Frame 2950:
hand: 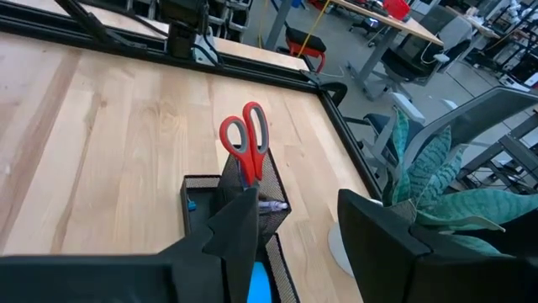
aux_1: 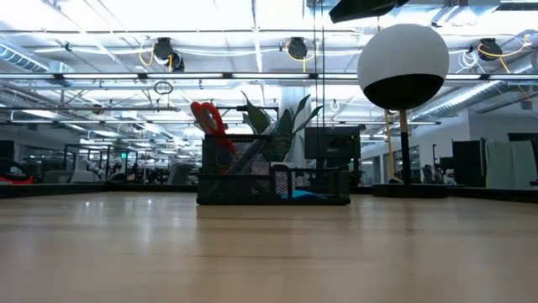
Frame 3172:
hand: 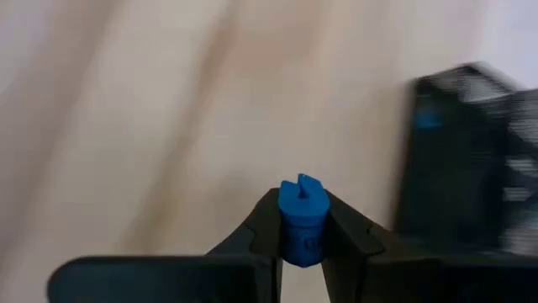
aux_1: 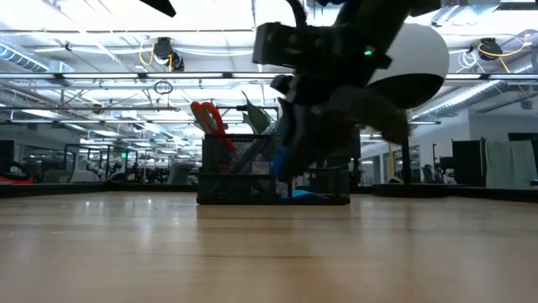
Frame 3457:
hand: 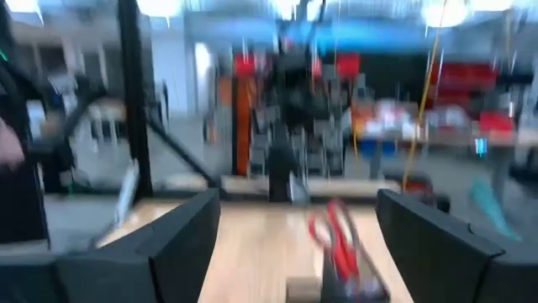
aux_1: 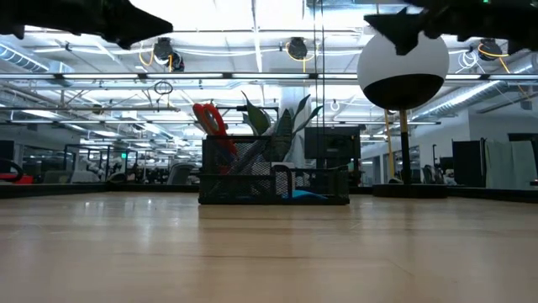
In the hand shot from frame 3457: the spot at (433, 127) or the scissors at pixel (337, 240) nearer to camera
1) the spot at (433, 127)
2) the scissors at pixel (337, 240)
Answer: 2) the scissors at pixel (337, 240)
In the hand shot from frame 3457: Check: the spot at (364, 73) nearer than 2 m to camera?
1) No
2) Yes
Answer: 1) No
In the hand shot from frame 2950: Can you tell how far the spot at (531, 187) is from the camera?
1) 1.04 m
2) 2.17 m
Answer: 2) 2.17 m
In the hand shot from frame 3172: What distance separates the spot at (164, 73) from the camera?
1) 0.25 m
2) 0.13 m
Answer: 2) 0.13 m
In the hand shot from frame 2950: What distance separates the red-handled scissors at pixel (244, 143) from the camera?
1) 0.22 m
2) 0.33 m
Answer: 2) 0.33 m
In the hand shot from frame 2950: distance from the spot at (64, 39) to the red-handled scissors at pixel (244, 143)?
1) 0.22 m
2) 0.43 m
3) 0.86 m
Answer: 2) 0.43 m
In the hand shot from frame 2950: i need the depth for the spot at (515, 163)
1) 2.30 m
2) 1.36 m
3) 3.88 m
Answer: 1) 2.30 m
